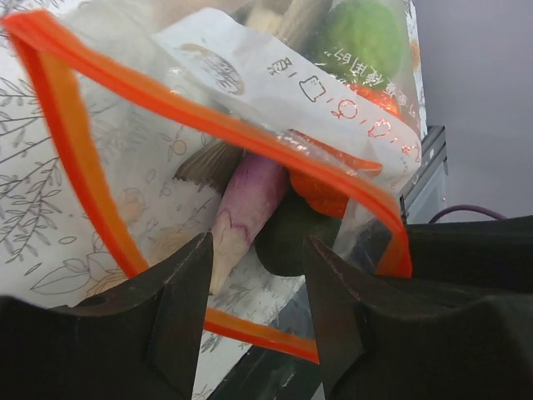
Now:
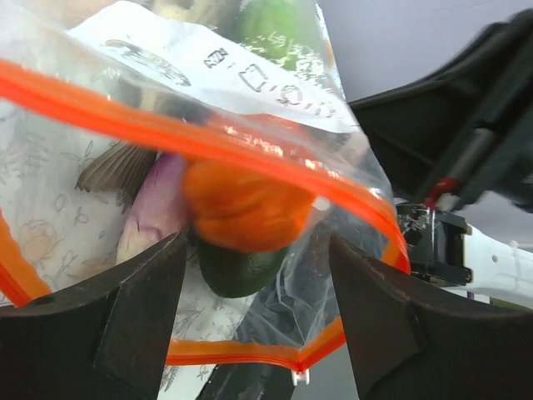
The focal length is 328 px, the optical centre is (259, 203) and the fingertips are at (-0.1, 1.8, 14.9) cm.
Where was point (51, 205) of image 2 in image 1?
[144, 177]
